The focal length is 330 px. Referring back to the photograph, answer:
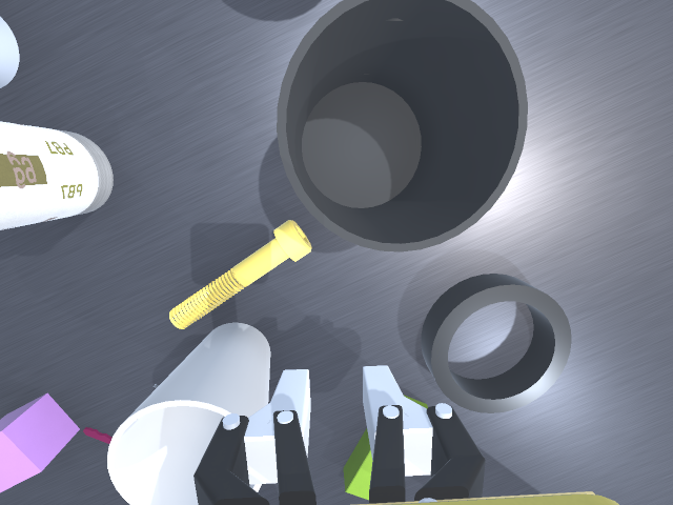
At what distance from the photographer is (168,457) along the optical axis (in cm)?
18.2

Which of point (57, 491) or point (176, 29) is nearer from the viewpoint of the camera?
point (176, 29)

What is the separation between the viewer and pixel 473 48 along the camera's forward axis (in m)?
0.12

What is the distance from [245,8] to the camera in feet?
0.64

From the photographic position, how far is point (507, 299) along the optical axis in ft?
0.73

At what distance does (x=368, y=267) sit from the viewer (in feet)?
0.78

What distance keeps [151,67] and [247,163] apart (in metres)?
0.08

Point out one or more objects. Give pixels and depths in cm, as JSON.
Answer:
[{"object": "bolt", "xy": [243, 274], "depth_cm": 21.2}, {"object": "mug", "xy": [402, 120], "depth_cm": 21.0}, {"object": "cube", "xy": [32, 439], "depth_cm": 22.4}, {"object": "cup", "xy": [185, 432], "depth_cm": 19.9}]

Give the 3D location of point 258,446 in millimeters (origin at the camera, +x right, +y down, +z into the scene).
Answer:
(-21, 53, 91)

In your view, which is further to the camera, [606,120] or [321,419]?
[321,419]

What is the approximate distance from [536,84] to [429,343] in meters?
0.18

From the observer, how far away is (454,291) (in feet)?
0.77

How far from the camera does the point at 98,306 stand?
23.3 centimetres

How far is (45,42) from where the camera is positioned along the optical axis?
0.632 ft

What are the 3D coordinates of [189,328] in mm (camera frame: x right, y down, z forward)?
(-106, 55, 241)

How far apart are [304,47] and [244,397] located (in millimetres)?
152

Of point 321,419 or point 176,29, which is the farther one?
point 321,419

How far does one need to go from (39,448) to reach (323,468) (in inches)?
7.95
